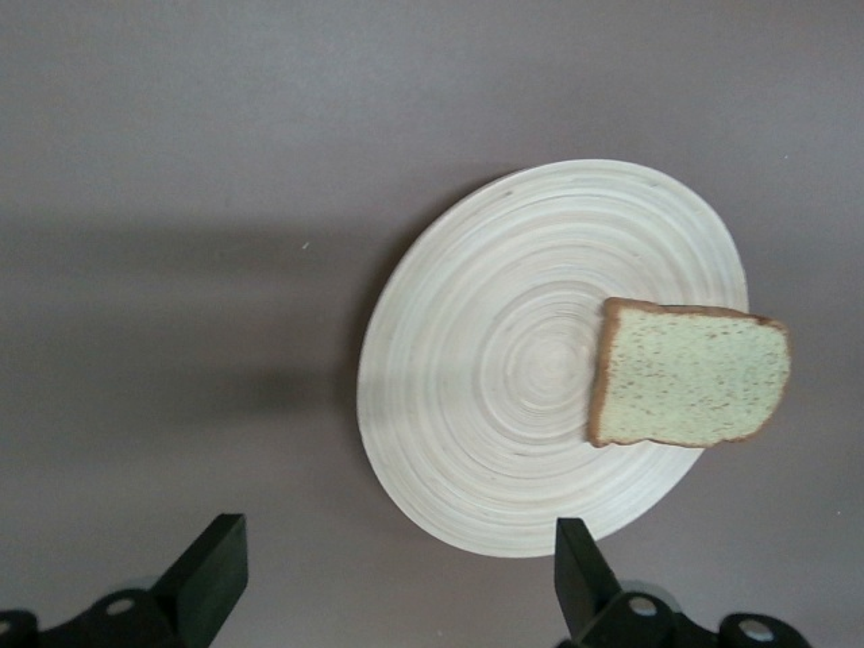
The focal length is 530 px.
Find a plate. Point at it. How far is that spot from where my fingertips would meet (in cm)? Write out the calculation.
Where the fingertips would meet: pixel (403, 527), depth ≈ 16.4 cm
Plate: pixel (500, 366), depth ≈ 38.0 cm
Forward = object depth - fingertip depth = 38.0 - 16.4 = 21.6 cm
Right of the fingertips ≈ 5.7 cm
Down from the fingertips ≈ -3.6 cm
Straight-line distance = √(forward² + right² + down²) = √(21.6² + 5.7² + (-3.6)²) = 22.6 cm
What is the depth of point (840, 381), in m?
0.51
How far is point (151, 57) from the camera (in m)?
0.27
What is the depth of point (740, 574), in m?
0.56
